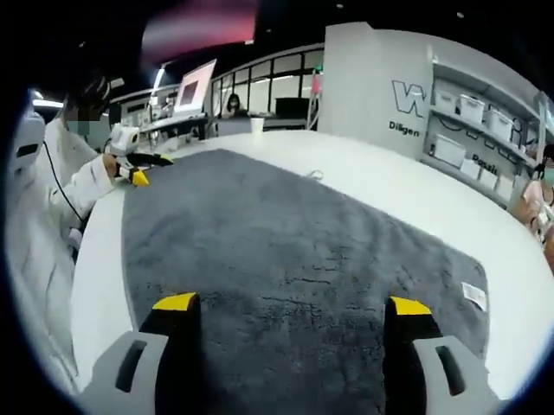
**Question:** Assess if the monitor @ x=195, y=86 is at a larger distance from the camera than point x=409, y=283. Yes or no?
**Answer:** yes

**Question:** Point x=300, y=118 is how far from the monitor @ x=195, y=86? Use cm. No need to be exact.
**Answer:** They're about 239 centimetres apart.

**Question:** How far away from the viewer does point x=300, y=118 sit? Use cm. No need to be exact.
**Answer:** I'd estimate 267 centimetres.

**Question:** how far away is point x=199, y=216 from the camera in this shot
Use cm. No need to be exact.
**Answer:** It's about 23 centimetres away.

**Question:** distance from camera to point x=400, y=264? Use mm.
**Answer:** It's roughly 168 millimetres from the lens.

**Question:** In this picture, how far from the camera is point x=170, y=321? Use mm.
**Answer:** I'd say 70 millimetres.

